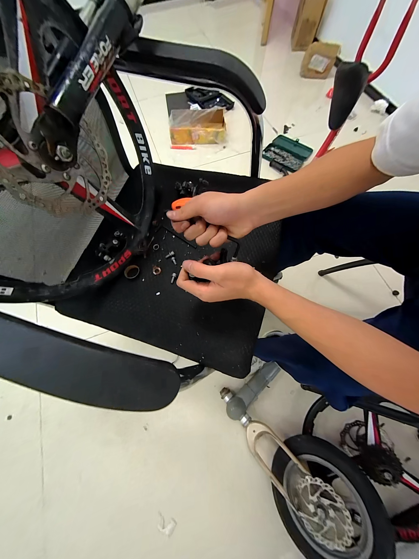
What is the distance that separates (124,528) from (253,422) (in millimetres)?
521

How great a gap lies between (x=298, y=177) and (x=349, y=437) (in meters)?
0.90

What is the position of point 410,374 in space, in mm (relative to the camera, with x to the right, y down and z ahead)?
(218, 103, 191)

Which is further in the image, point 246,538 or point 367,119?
point 367,119

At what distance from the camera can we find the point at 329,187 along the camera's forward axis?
0.26 meters

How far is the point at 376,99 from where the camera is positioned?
116.4 cm

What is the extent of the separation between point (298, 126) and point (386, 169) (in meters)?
1.33

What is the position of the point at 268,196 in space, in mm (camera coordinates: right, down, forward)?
(84, -118, 249)

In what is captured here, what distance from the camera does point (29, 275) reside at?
34.7cm

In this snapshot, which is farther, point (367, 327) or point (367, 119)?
point (367, 119)

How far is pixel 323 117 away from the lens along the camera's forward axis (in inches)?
46.06

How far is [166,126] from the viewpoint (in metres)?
1.16

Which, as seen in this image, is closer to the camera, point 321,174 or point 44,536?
point 321,174

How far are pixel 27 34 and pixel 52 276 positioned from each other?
0.36 m

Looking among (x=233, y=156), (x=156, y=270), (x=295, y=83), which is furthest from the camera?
(x=295, y=83)

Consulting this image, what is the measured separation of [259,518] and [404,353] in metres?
0.82

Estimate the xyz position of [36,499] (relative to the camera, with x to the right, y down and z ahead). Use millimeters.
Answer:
(-591, 751, 602)

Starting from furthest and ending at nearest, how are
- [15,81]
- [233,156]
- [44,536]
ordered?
[233,156]
[44,536]
[15,81]

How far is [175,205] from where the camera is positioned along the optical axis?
1.387 ft

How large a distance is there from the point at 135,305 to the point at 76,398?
0.23 metres

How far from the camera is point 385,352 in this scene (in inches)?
8.08

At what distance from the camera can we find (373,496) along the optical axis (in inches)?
19.21

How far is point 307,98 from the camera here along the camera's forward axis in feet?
4.24
